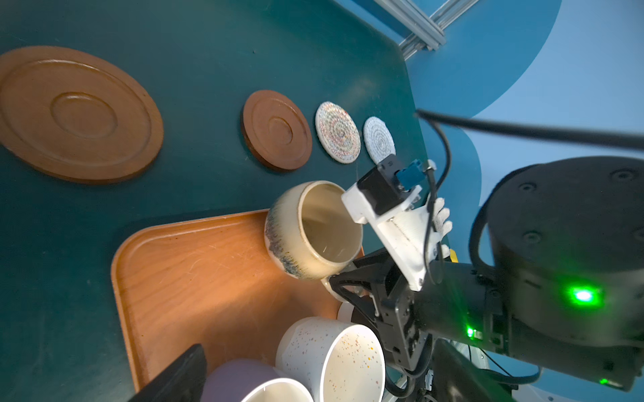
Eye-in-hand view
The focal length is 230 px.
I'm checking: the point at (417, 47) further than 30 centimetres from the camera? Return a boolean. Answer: true
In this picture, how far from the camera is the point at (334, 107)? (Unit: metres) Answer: 0.399 metres
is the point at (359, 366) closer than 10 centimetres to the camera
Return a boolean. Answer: false
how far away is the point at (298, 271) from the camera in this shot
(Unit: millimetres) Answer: 217 millimetres
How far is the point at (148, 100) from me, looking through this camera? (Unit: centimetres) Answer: 21.9 centimetres
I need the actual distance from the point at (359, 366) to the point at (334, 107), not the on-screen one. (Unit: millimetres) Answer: 371 millimetres
